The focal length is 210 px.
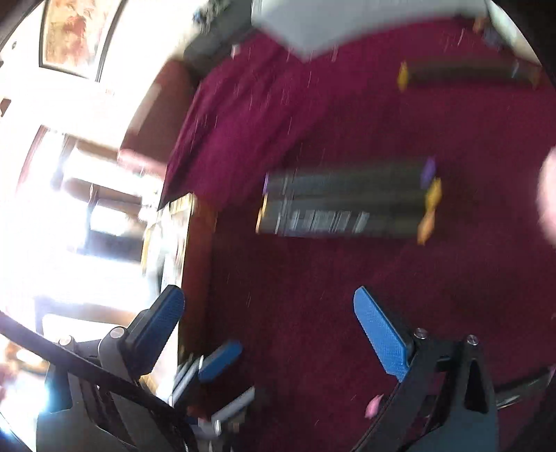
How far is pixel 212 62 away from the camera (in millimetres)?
1098

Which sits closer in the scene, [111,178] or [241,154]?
[241,154]

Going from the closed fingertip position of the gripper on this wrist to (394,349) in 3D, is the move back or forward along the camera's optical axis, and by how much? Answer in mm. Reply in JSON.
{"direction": "back", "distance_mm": 68}

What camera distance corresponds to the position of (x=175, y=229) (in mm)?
273

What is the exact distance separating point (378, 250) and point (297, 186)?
76 mm

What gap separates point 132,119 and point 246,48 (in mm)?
1123

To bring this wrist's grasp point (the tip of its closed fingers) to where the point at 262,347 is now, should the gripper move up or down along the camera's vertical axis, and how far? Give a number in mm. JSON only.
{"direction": "down", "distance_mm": 68}

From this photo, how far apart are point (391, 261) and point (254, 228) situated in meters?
0.132

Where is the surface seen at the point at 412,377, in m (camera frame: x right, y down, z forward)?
(0.046, 0.047, 0.044)

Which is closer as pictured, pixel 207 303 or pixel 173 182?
pixel 207 303

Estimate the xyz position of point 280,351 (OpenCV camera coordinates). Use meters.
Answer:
(0.011, 0.101, 0.157)

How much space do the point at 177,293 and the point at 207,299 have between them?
0.525 feet

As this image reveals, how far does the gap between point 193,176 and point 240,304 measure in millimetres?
256

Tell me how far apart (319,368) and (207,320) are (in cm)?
15.9

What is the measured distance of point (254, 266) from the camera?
20.0 cm

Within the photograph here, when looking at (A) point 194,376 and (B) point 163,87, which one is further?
(B) point 163,87

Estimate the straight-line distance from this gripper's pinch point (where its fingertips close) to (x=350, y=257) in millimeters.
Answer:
58

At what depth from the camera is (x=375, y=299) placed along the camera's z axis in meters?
0.088

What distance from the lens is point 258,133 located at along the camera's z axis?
0.244m

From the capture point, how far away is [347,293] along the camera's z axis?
0.131 metres

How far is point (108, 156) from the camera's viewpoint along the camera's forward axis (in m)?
2.491

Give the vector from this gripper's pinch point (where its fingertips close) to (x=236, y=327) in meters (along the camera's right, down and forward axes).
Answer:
(-0.033, 0.062, 0.071)

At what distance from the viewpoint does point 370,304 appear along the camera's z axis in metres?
0.088

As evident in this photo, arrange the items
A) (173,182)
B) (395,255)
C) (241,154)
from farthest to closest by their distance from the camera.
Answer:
(173,182), (241,154), (395,255)

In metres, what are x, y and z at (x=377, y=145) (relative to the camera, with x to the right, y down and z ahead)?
(0.080, -0.061, 0.134)

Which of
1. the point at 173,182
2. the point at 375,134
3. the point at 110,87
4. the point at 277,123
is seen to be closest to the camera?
the point at 375,134

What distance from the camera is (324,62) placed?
187mm
